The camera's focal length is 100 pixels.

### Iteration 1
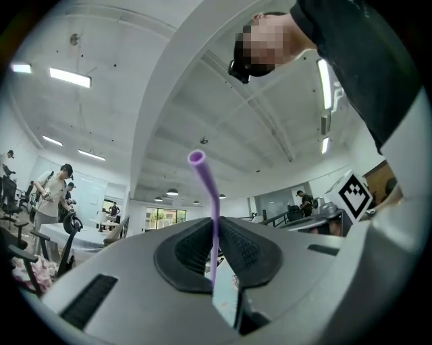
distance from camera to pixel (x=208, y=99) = 2.0 meters
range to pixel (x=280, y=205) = 4.8 meters

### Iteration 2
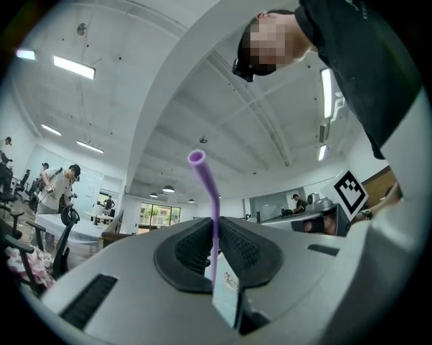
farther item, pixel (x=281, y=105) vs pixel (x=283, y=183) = Pixel (x=283, y=183)
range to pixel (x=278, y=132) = 2.7 meters
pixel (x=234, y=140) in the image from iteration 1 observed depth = 3.4 meters
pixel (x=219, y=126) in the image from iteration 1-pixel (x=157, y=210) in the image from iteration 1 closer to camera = Pixel (x=219, y=126) in the image from iteration 1
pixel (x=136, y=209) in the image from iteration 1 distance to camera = 5.3 meters
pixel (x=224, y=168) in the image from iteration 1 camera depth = 5.3 meters
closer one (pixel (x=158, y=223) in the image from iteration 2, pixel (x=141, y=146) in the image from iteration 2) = Pixel (x=141, y=146) in the image from iteration 2
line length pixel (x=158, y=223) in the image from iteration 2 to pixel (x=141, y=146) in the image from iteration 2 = 6.5 meters
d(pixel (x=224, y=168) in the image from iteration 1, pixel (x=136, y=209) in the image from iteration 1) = 6.1 meters
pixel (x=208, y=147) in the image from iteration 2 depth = 3.7 meters
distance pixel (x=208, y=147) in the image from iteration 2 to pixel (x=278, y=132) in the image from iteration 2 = 2.4 meters
